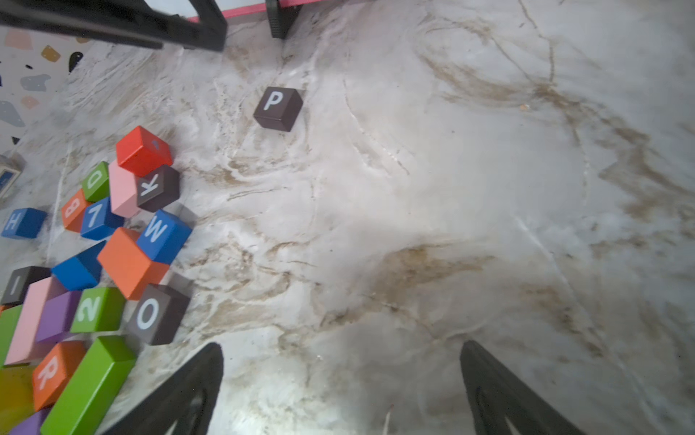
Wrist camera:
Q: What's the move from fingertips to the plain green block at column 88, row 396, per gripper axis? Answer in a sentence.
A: The gripper-frame move from the fingertips to the plain green block at column 88, row 396 is 164 mm left, 78 mm down and 28 mm forward.
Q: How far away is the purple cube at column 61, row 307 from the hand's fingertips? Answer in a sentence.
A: From the end effector fingertips to the purple cube at column 61, row 307 it is 243 mm.
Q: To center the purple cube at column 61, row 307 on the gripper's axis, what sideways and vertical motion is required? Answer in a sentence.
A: In the gripper's frame, pointing the fingers straight at the purple cube at column 61, row 307 calls for a shift of 223 mm left and 58 mm down.
